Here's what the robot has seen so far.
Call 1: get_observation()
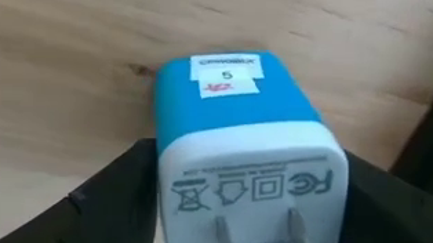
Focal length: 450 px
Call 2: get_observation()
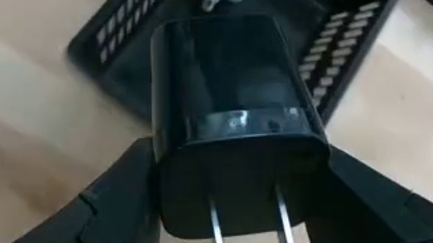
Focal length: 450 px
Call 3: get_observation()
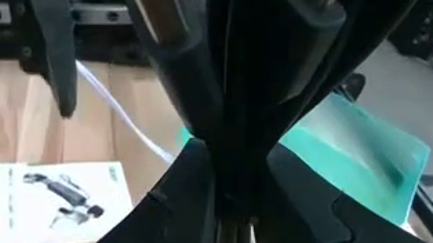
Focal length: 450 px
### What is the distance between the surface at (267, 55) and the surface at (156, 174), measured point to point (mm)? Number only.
405

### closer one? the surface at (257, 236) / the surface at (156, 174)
surface at (257, 236)

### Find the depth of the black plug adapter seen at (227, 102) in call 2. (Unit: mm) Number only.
84

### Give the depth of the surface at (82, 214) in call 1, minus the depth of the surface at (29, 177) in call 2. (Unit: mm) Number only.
-150

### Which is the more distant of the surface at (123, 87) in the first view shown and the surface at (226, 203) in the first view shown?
surface at (123, 87) in the first view shown

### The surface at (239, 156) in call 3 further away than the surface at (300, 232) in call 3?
yes

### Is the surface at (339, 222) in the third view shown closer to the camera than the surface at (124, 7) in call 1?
yes

